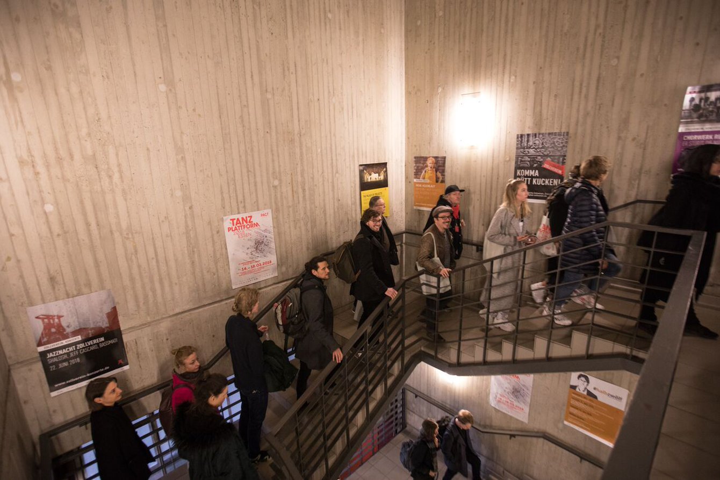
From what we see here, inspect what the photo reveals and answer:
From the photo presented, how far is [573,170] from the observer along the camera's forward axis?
3846 mm

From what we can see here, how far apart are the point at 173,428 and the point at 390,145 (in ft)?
15.7

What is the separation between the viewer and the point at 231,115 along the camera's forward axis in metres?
4.07

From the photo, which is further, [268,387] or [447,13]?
[447,13]

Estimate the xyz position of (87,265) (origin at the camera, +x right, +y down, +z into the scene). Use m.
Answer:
(-2.51, 0.23, 3.34)

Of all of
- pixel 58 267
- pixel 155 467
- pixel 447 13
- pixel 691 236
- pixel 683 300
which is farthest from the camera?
pixel 447 13

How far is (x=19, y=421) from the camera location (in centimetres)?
297

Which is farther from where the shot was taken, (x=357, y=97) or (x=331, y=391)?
(x=357, y=97)

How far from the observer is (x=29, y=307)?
3.10 meters

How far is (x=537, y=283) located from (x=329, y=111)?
11.4 ft

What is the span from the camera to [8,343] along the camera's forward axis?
304 centimetres

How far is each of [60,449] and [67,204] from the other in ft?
7.46

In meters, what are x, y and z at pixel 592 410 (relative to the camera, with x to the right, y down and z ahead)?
(2.85, 2.09, 4.43)

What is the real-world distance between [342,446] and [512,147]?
4241 millimetres

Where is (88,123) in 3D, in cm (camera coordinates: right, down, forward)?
(-240, -103, 320)

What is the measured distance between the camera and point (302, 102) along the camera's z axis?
4.68 meters

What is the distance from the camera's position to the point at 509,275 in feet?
13.9

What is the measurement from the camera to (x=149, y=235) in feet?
12.0

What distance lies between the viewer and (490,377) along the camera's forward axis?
5633mm

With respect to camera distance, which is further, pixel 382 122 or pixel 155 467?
pixel 382 122

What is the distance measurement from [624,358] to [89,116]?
202 inches

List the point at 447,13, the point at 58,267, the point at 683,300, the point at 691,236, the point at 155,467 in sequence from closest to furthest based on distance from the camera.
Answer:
the point at 683,300, the point at 691,236, the point at 58,267, the point at 155,467, the point at 447,13

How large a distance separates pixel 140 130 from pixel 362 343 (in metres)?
2.98
